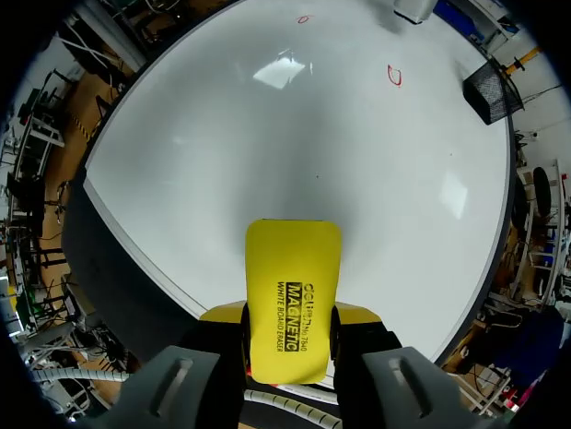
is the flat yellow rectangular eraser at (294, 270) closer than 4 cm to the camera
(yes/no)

No.

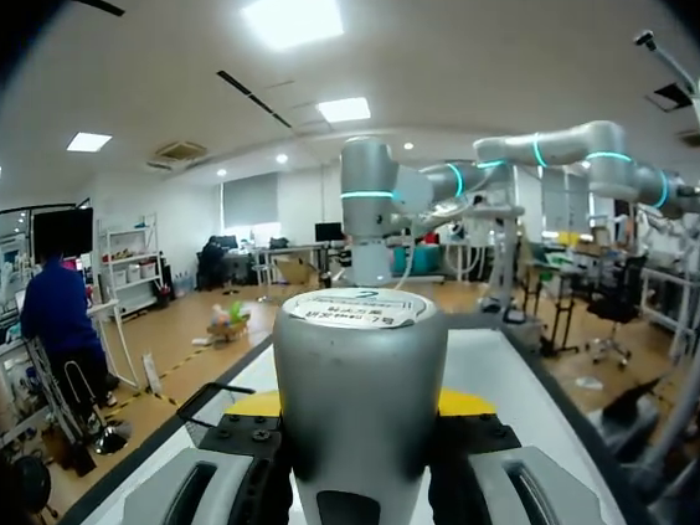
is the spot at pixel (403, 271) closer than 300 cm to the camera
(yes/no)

Yes.

